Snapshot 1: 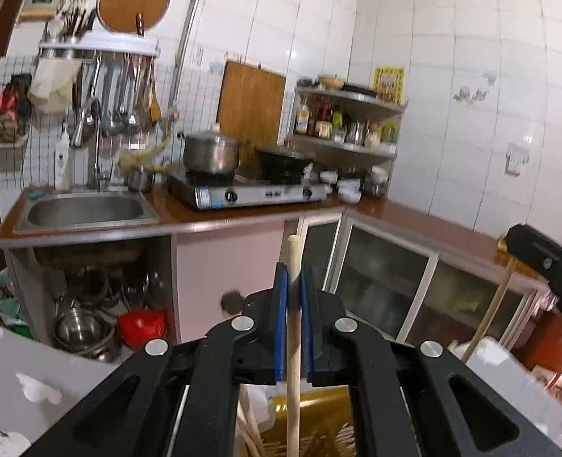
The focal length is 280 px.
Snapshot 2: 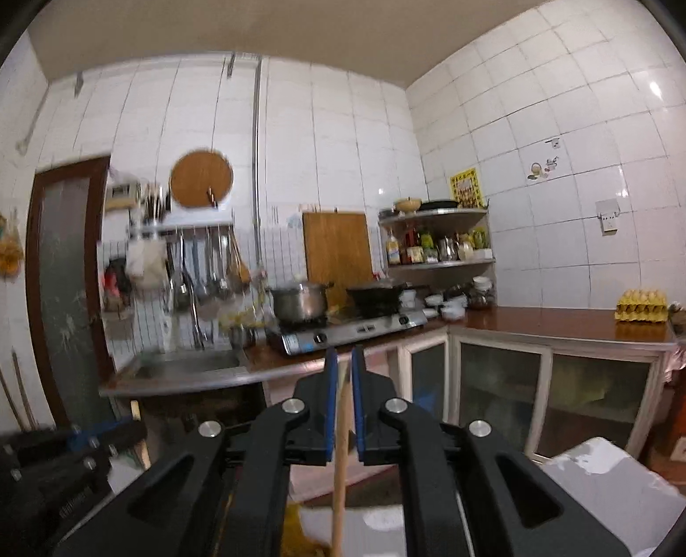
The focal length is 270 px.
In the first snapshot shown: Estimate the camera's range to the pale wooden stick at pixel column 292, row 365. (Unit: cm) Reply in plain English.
It's about 11.2 cm away.

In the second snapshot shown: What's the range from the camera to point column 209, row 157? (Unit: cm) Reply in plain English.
Depth: 130.3 cm.

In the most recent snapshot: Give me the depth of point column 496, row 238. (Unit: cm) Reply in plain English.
The camera is 157.6 cm from point column 496, row 238.

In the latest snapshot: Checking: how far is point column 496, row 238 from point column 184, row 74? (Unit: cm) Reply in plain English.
Approximately 239.7 cm.

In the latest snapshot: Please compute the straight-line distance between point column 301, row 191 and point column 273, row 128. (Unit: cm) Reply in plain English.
Somewhere around 47.5 cm.

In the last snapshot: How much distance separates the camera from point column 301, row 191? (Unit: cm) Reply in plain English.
That's 158.8 cm.

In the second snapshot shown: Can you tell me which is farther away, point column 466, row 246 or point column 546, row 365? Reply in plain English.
I think point column 466, row 246.

